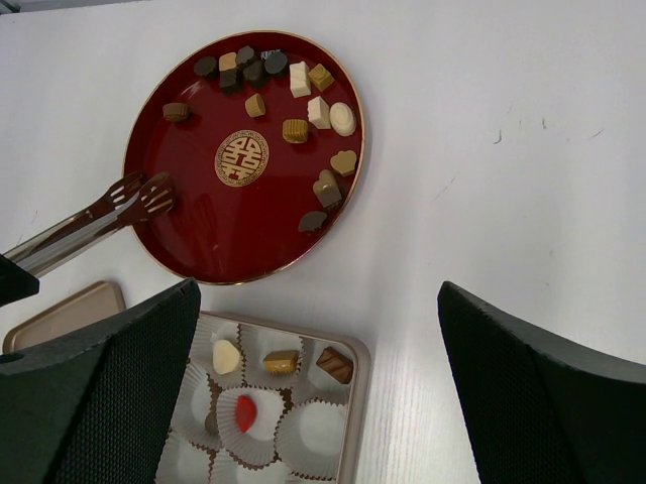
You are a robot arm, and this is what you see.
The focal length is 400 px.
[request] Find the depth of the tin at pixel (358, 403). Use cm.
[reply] 35.4 cm
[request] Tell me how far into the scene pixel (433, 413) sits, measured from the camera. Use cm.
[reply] 35.1 cm
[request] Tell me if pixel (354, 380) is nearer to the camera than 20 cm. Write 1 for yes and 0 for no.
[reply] 0
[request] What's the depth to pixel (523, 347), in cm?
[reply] 8.6 cm
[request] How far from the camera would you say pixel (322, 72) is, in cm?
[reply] 43.5 cm
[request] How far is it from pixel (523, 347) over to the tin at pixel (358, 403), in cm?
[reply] 29.4 cm
